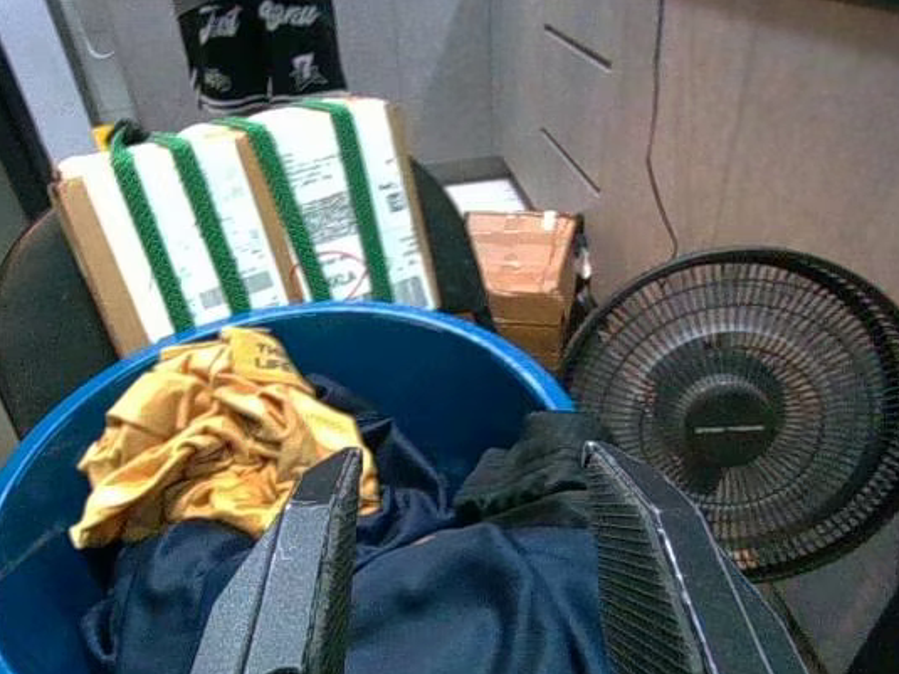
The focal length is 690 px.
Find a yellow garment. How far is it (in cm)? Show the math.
Location: (212, 437)
Endpoints: (97, 441), (355, 424)
Size in the image = √((355 − 97)² + (441 − 424)²) = 259 px
Real size ≈ 14.1 cm
Distance from the camera = focal length × real size ÷ size in the image = 690 × 14.1 ÷ 259 = 37.6 cm
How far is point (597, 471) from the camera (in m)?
0.10
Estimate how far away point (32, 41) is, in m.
0.88
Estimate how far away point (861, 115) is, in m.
0.62
